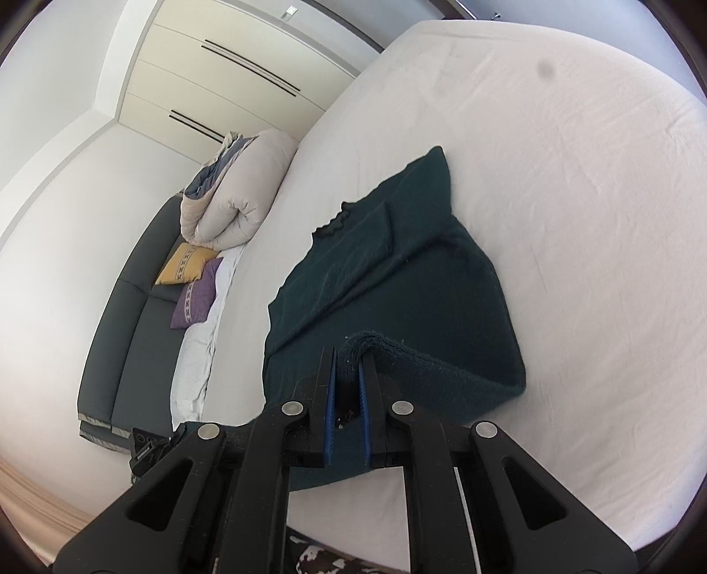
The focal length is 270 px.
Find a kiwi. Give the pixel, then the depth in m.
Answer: I'd need a view that shows the kiwi, and this one doesn't.
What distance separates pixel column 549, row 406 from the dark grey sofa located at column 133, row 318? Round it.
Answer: around 2.1m
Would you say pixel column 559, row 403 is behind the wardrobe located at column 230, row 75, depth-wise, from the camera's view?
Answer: no
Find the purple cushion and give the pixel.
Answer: column 197, row 296
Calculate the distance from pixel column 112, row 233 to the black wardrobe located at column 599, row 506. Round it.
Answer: The camera can't see the black wardrobe from here.
